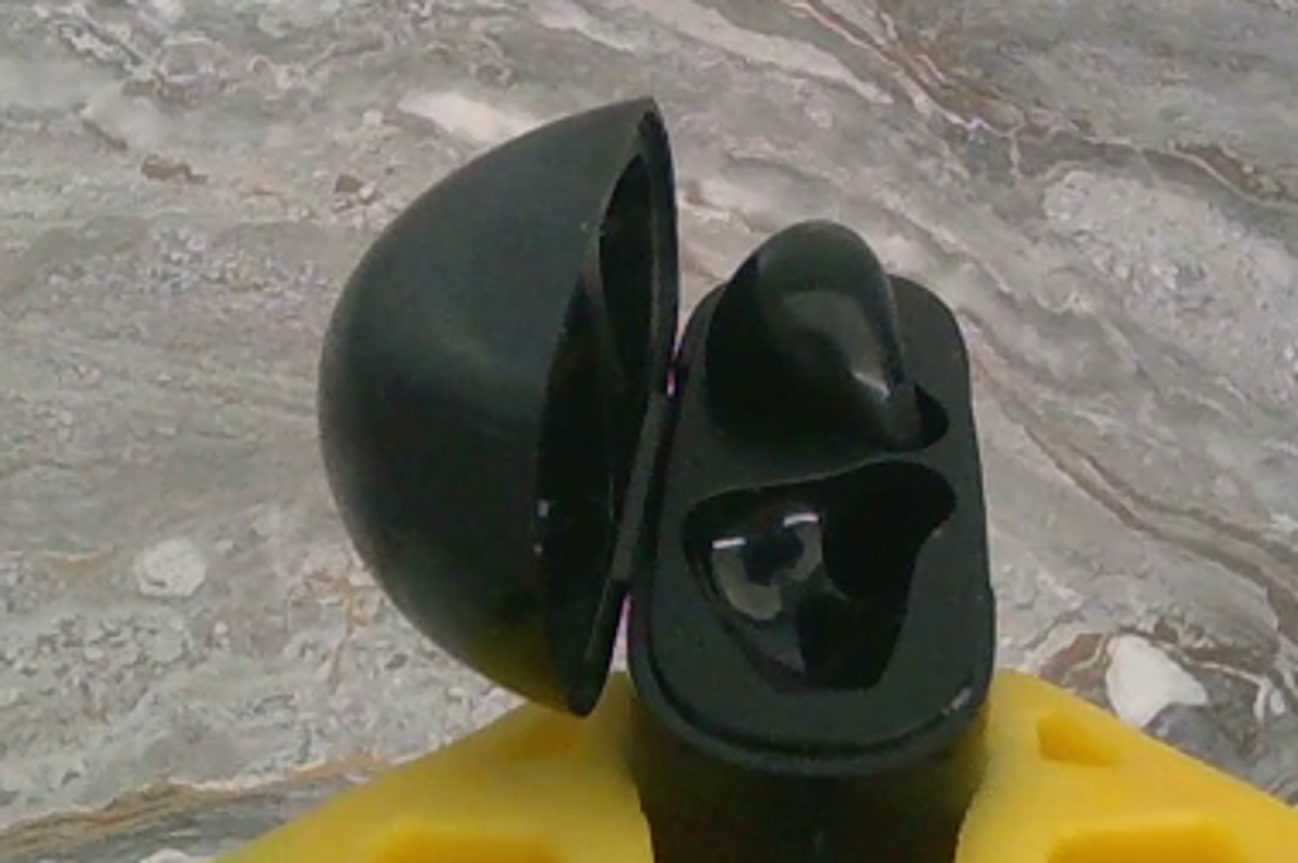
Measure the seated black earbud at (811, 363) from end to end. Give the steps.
Real size: about 1.4 cm
Edge pixels: (777, 237), (830, 432)
Size in pixels = sqrt((830 - 777)^2 + (432 - 237)^2) = 202 px
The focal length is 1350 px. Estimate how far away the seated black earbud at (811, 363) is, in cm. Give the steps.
Distance from the camera = focal length * real size / size in pixels = 1350 * 1.4 / 202 = 9.4 cm
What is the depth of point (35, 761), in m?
0.198
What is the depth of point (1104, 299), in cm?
31.8
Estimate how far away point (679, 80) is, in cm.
31.8
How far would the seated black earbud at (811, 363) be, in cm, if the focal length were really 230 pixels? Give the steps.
Distance from the camera = focal length * real size / size in pixels = 230 * 1.4 / 202 = 1.6 cm
